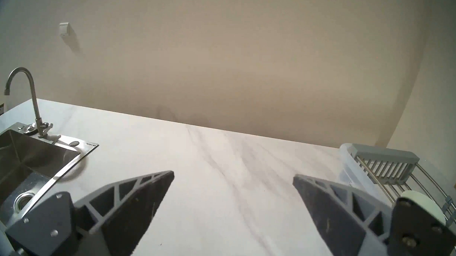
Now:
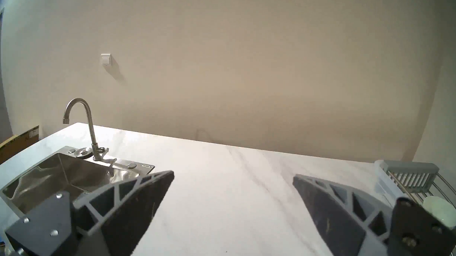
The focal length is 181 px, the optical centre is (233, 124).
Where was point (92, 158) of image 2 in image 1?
[37, 135]
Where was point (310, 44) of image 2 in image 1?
[284, 17]
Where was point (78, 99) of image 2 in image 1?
[21, 68]
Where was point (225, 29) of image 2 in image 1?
out of view
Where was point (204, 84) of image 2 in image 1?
[166, 56]
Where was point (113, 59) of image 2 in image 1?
[70, 28]
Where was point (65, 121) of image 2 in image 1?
[6, 92]
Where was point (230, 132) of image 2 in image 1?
[195, 111]
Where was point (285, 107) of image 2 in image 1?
[254, 86]
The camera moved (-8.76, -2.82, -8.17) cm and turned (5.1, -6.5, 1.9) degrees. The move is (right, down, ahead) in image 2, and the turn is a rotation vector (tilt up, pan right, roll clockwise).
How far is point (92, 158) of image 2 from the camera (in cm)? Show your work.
In image 1: (37, 135)
Lens distortion: too large to triangulate
Estimated depth ≈ 72.3 cm
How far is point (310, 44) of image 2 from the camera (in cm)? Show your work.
In image 1: (284, 17)
Lens distortion: too large to triangulate
Estimated depth ≈ 96.6 cm
